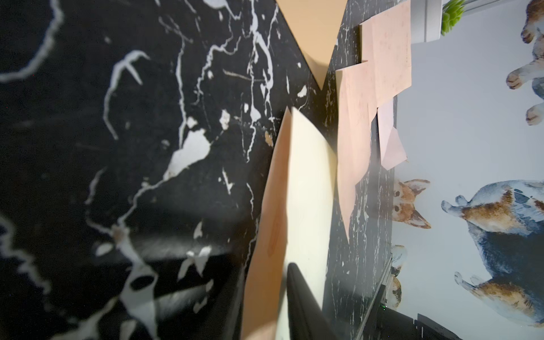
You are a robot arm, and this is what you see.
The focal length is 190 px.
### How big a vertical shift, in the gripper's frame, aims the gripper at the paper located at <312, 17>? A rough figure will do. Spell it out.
up by twelve centimetres

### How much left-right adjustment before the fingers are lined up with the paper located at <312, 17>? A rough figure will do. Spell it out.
right by four centimetres

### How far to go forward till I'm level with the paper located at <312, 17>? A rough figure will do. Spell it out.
twelve centimetres

